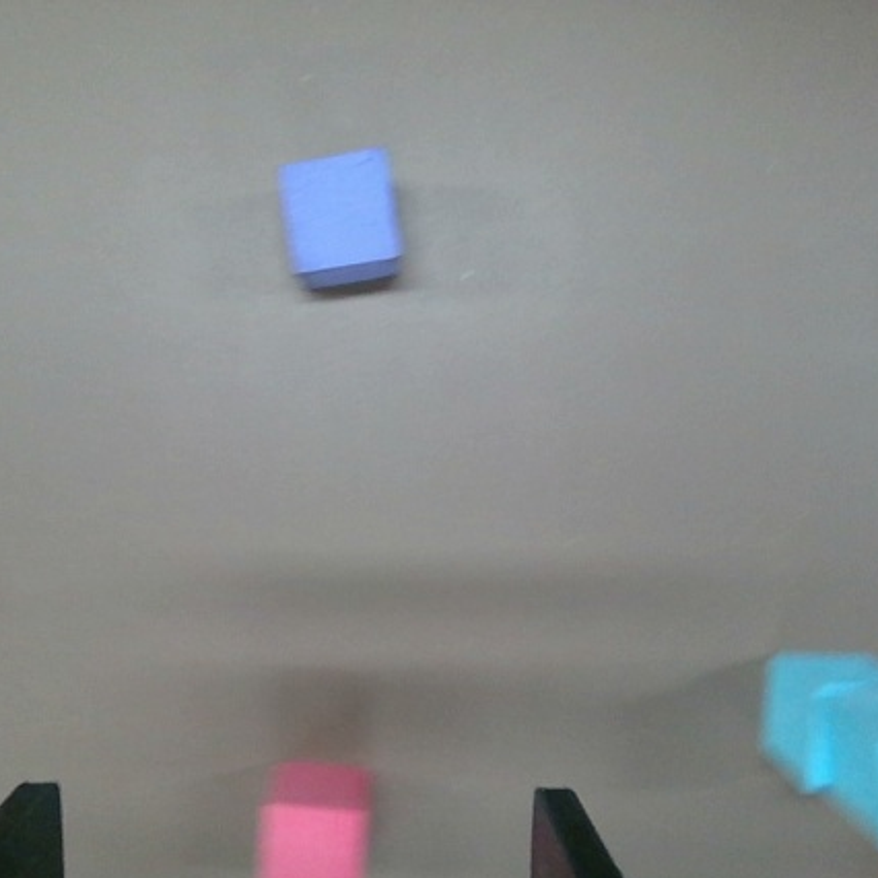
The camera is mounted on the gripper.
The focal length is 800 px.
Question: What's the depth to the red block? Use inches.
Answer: It's about 18.8 inches away.

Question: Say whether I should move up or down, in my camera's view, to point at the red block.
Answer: It has to go down to point at the red block.

